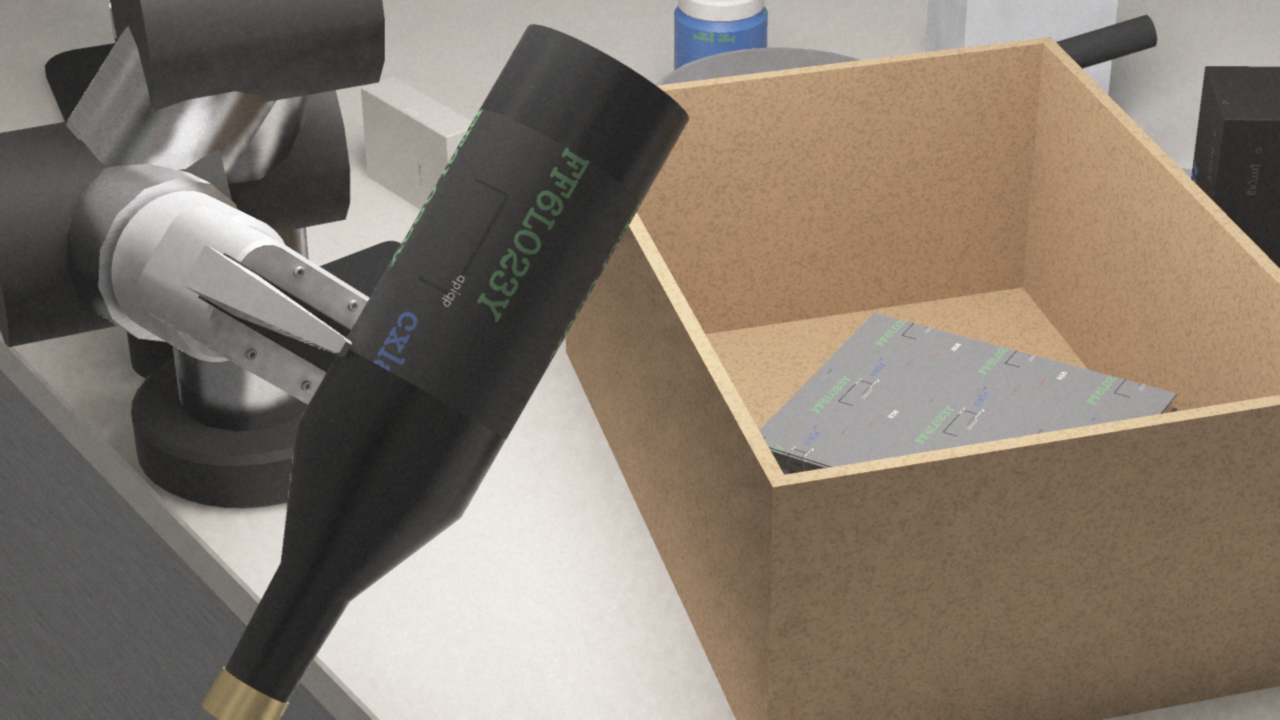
Q: the bottle at <453, 342> or the box at <408, 138> nearer to camera
A: Closer: the bottle
Q: point <958, 31> or point <799, 640> nearer to camera
A: Closer: point <799, 640>
Q: point <1219, 426> or point <85, 572> nearer to camera
A: Closer: point <1219, 426>
Q: point <117, 498> or point <690, 636> nearer to camera
A: Closer: point <690, 636>
Q: Please report the distance between the lens and point <1068, 69>.
A: I'd estimate 1.42 meters.
